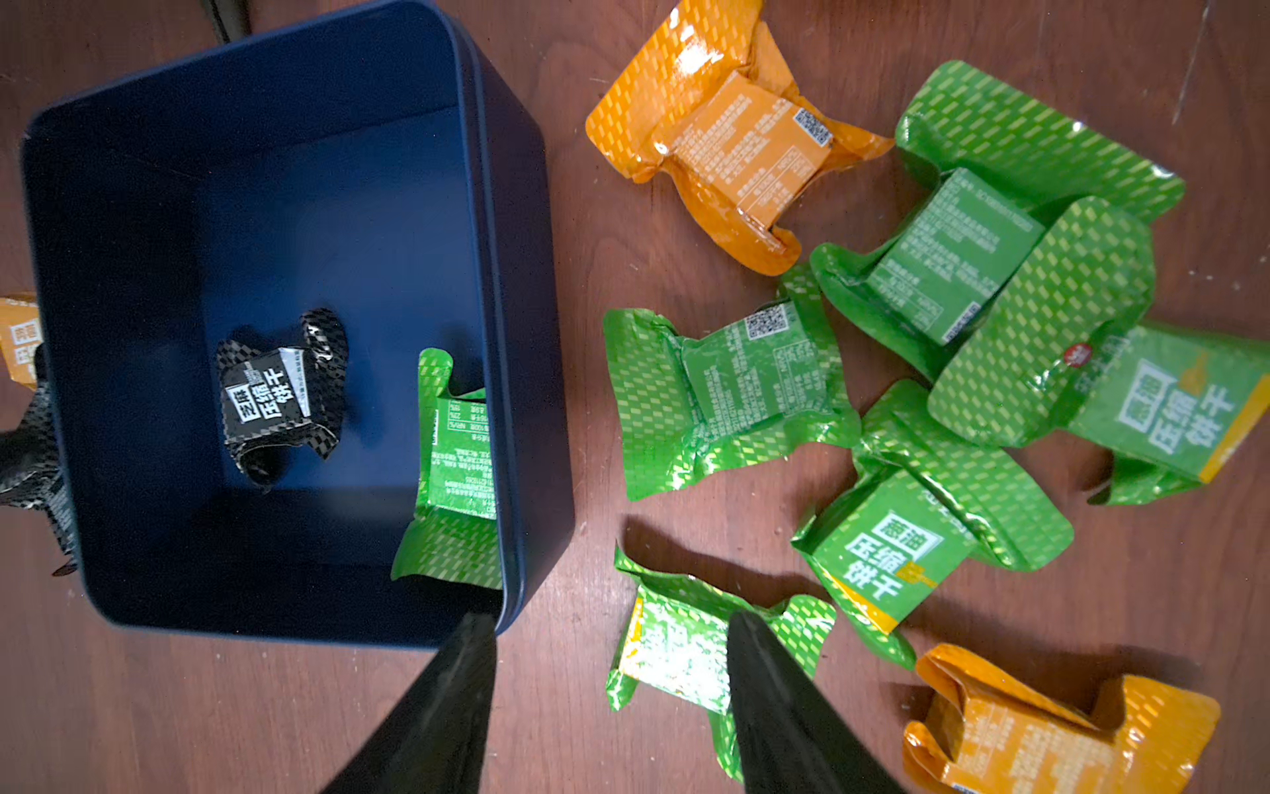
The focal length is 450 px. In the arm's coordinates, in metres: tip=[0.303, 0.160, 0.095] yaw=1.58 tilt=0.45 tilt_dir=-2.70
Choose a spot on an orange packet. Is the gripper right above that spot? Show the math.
Orange packet: pixel (703, 114)
Spot straight below the gripper: (664, 517)
Offset right in the picture ~ 0.013 m
Offset up in the picture ~ 0.134 m
Picture right, in the arm's axes = (cos(yaw), sin(yaw)) = (cos(1.58), sin(1.58)) = (-0.009, 1.000)
Picture up, in the arm's axes = (-sin(yaw), cos(yaw)) = (-1.000, -0.009)
Move = offset right * picture right + offset up * picture up = 0.013 * (-0.009, 1.000) + 0.134 * (-1.000, -0.009) = (-0.134, 0.012) m
New position = tip + move = (0.303, 0.160) + (-0.134, 0.012) = (0.169, 0.172) m
Distance to move = sqrt((-0.134)**2 + 0.012**2) = 0.135 m
Lined up (within 0.02 m)? 0.135 >= 0.02, so no
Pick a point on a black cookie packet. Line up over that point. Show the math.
Black cookie packet: pixel (280, 387)
Spot straight below the gripper: (664, 517)
Offset right in the picture ~ -0.164 m
Offset up in the picture ~ 0.047 m
Picture right, in the arm's axes = (cos(yaw), sin(yaw)) = (cos(1.58), sin(1.58)) = (-0.009, 1.000)
Picture up, in the arm's axes = (-sin(yaw), cos(yaw)) = (-1.000, -0.009)
Move = offset right * picture right + offset up * picture up = -0.164 * (-0.009, 1.000) + 0.047 * (-1.000, -0.009) = (-0.046, -0.164) m
New position = tip + move = (0.303, 0.160) + (-0.046, -0.164) = (0.257, -0.004) m
Distance to move = sqrt((-0.046)**2 + (-0.164)**2) = 0.170 m
Already lined up (within 0.02 m)? 0.170 >= 0.02, so no
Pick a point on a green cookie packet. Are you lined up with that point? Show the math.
Green cookie packet: pixel (941, 503)
Spot straight below the gripper: (664, 517)
Offset right in the picture ~ 0.091 m
Offset up in the picture ~ 0.015 m
Picture right, in the arm's axes = (cos(yaw), sin(yaw)) = (cos(1.58), sin(1.58)) = (-0.009, 1.000)
Picture up, in the arm's axes = (-sin(yaw), cos(yaw)) = (-1.000, -0.009)
Move = offset right * picture right + offset up * picture up = 0.091 * (-0.009, 1.000) + 0.015 * (-1.000, -0.009) = (-0.016, 0.091) m
New position = tip + move = (0.303, 0.160) + (-0.016, 0.091) = (0.287, 0.251) m
Distance to move = sqrt((-0.016)**2 + 0.091**2) = 0.092 m
Lined up (within 0.02 m)? 0.092 >= 0.02, so no
